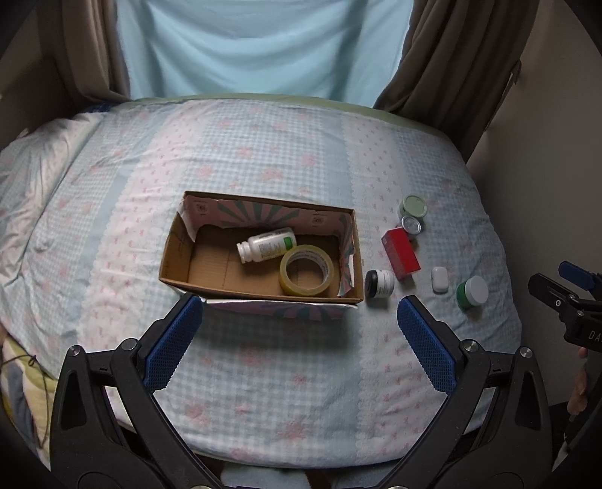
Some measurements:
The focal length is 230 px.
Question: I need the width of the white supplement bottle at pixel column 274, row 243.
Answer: about 4.7cm

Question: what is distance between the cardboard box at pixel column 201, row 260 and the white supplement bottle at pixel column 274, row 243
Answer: about 15.3cm

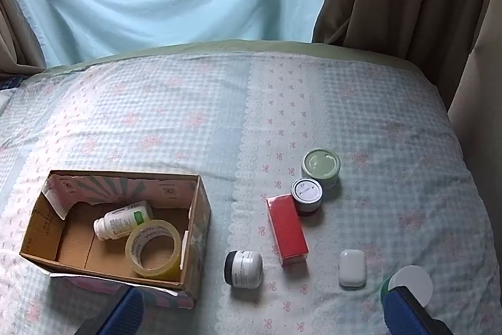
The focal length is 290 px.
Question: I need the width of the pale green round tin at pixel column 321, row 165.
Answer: about 7.2cm

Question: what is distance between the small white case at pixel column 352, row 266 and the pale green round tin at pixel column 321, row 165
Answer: about 18.0cm

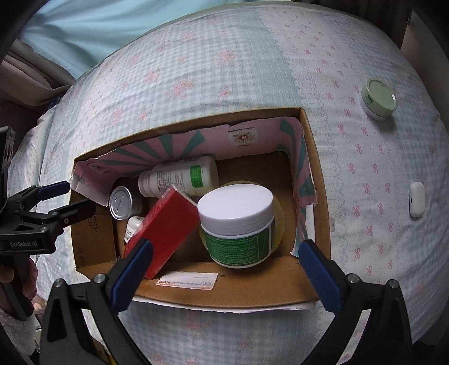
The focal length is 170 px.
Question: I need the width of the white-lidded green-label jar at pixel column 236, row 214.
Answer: about 6.2cm

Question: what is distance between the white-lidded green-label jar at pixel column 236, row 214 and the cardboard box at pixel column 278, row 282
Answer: about 8.2cm

